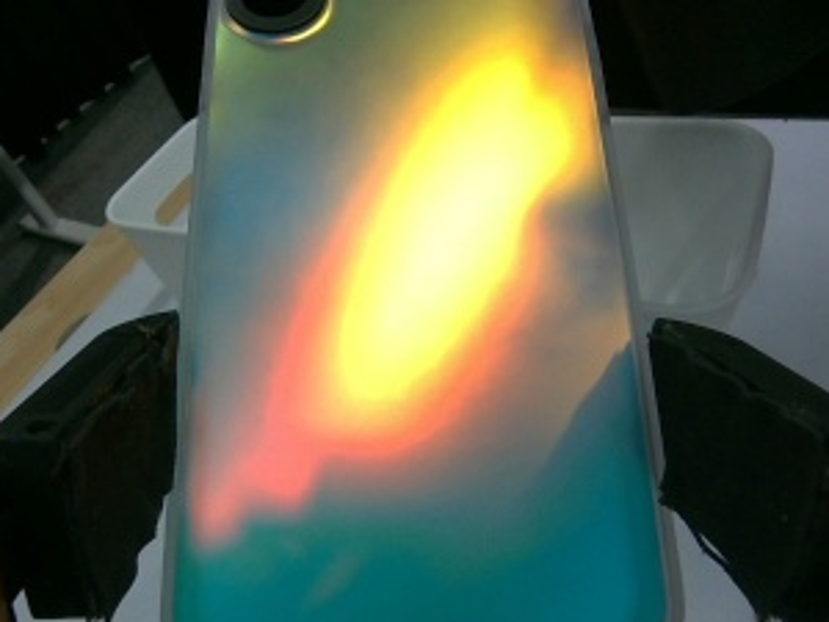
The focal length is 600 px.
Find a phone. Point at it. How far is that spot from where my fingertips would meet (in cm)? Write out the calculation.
Where the fingertips would meet: pixel (407, 372), depth: about 11.4 cm
Phone: pixel (415, 518), depth: about 8.4 cm
Forward = object depth - fingertip depth = 8.4 - 11.4 = -3.0 cm
Right of the fingertips: about -0.1 cm
Down from the fingertips: about 1.8 cm
Distance = sqrt(forward^2 + right^2 + down^2) = sqrt((-3.0)^2 + (-0.1)^2 + 1.8^2) = 3.5 cm
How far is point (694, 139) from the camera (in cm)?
22.9
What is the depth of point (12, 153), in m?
2.064
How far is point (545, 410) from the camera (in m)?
0.087
